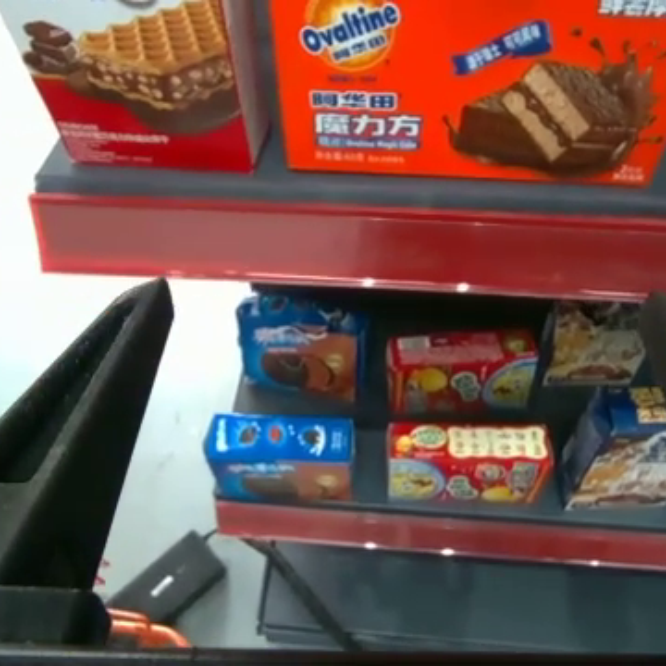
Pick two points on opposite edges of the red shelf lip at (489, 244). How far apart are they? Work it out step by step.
Real size ~ 3.7 cm
Opposite edges: (487, 291), (491, 211)
Apparent size = sqrt((491 - 487)**2 + (291 - 211)**2) = 80 px
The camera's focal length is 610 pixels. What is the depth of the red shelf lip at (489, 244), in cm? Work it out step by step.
Depth = focal length * real size / apparent size = 610 * 3.7 / 80 = 28.2 cm
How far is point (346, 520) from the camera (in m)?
0.611
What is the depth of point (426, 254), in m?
0.277
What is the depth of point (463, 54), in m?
0.237
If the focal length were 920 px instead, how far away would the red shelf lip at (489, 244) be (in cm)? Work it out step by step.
Depth = focal length * real size / apparent size = 920 * 3.7 / 80 = 42.5 cm
